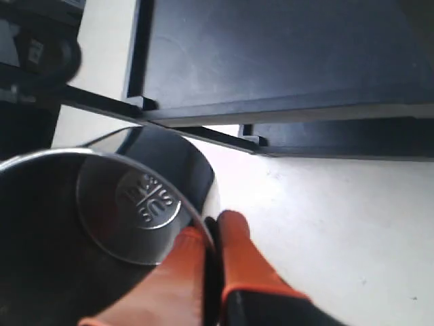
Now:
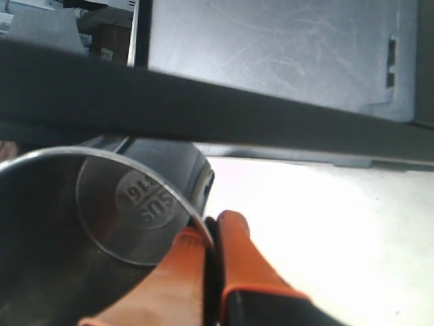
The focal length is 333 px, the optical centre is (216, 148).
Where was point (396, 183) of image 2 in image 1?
[362, 169]
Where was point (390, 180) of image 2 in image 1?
[357, 167]
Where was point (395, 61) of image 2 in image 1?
out of view
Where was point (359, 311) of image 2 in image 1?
[325, 287]
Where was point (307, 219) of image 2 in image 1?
[276, 206]
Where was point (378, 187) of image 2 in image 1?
[345, 174]
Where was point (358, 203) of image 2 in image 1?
[326, 189]
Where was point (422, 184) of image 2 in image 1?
[385, 170]
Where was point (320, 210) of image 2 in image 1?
[289, 197]
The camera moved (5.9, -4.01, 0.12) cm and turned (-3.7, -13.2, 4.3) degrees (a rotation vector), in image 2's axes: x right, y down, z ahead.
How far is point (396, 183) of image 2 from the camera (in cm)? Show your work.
Same point in image 1: (362, 169)
Lens distortion: small
Corrected for the turn = (362, 169) rotated by (3.7, 13.2, -4.3) degrees = (466, 133)
Disparity in x = 466 − 396 = 70 px
Pixels from centre = 466 − 216 = 250 px
Depth = (focal length × move right − pixels from centre × move ahead) / disparity = (333 × 5.9 − 250 × 0.12) / 70 = (1964.7 − 30) / 70 = 1934.7 / 70 = 27.6 cm
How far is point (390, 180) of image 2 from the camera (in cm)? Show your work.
Same point in image 1: (357, 167)
Lens distortion: small
Corrected for the turn = (357, 167) rotated by (3.7, 13.2, -4.3) degrees = (459, 131)
Disparity in x = 459 − 390 = 69 px
Pixels from centre = 459 − 216 = 243 px
Depth = (focal length × move right − pixels from centre × move ahead) / disparity = (333 × 5.9 − 243 × 0.12) / 69 = (1964.7 − 29.16) / 69 = 1935.54 / 69 = 28.1 cm
